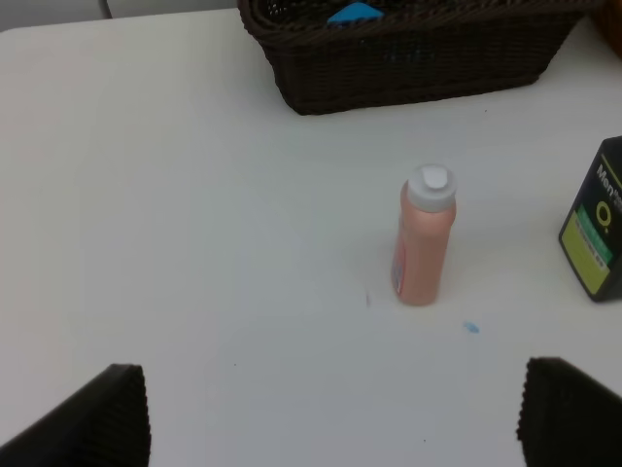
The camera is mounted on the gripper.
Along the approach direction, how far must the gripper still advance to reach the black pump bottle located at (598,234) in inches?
10.0
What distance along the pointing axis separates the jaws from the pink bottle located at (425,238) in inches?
8.9
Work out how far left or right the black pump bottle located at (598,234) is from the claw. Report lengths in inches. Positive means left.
-7.2
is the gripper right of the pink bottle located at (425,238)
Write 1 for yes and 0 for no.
0
